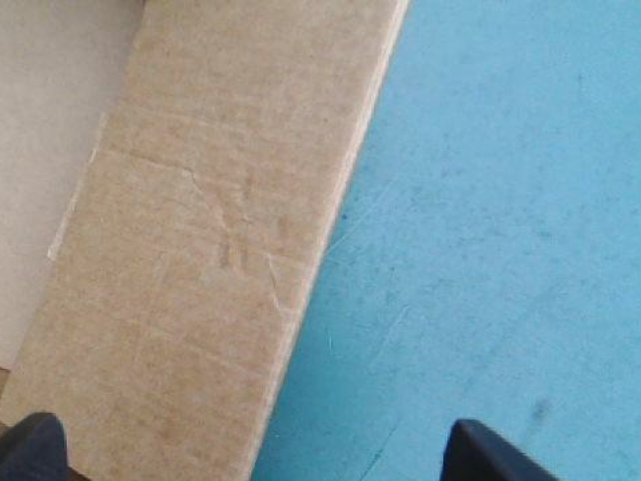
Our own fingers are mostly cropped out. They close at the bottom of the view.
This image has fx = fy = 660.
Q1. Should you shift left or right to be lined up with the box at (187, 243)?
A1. left

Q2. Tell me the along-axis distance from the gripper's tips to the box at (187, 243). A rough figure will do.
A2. approximately 8 centimeters

